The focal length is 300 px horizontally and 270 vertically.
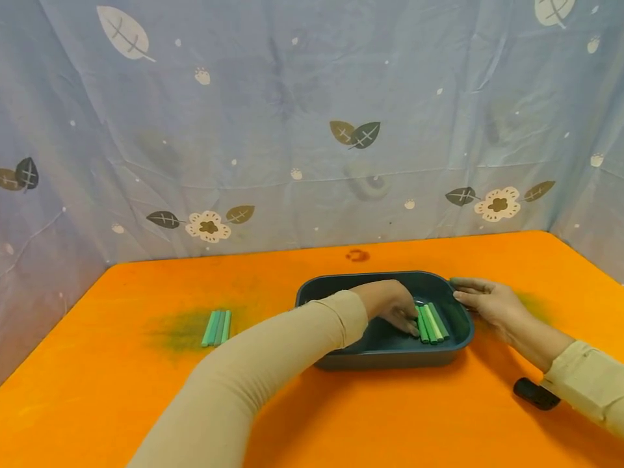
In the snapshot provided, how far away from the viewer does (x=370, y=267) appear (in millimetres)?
614

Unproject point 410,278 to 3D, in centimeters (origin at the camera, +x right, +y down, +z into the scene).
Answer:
(16.6, 8.2, 50.4)

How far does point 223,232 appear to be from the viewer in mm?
667

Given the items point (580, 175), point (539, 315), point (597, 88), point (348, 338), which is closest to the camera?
point (348, 338)

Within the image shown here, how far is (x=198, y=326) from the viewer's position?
526 mm

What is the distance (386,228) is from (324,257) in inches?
6.05

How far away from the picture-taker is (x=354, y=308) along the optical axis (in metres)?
0.34

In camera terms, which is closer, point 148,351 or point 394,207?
point 148,351

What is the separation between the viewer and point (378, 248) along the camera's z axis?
0.67 m

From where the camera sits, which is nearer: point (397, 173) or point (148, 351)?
point (148, 351)

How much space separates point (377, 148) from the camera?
1.821ft

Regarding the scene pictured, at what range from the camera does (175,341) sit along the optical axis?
19.68 inches

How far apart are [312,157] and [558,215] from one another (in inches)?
21.61

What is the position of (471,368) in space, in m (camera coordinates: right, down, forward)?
(0.220, 0.205, 0.409)

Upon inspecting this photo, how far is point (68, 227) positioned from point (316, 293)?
0.52 m

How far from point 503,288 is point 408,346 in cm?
16.1

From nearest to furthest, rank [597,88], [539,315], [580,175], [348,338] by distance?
[348,338], [539,315], [597,88], [580,175]

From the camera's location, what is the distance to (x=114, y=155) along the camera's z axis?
22.09 inches

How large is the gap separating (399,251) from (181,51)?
55.3cm

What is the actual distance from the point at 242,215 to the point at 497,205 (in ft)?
1.78

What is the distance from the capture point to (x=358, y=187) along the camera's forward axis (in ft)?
1.99

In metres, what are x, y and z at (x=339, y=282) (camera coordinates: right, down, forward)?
(0.047, 0.089, 0.507)

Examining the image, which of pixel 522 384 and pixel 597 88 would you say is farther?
pixel 597 88
